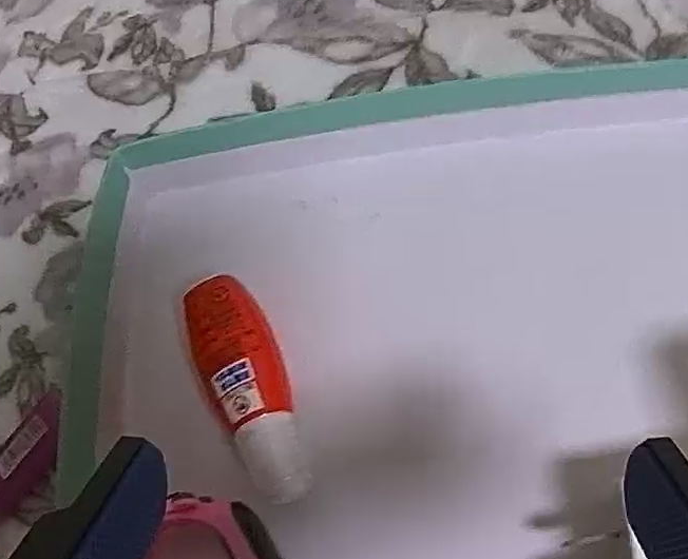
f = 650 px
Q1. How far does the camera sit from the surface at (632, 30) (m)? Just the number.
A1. 0.260

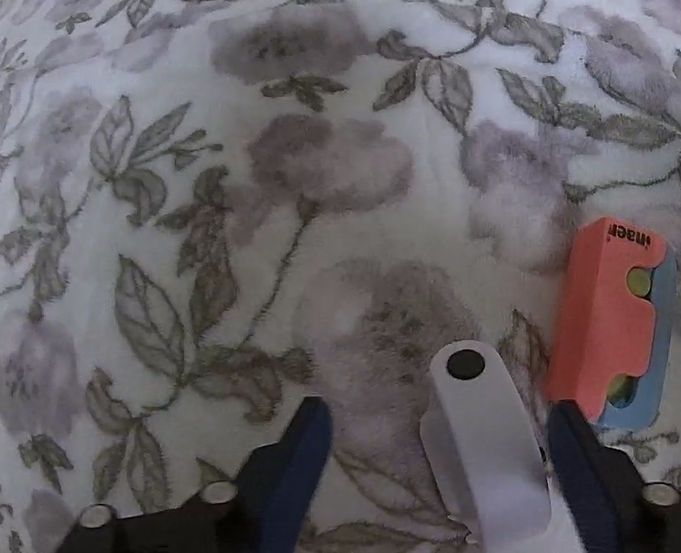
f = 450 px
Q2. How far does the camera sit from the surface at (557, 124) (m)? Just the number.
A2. 0.162

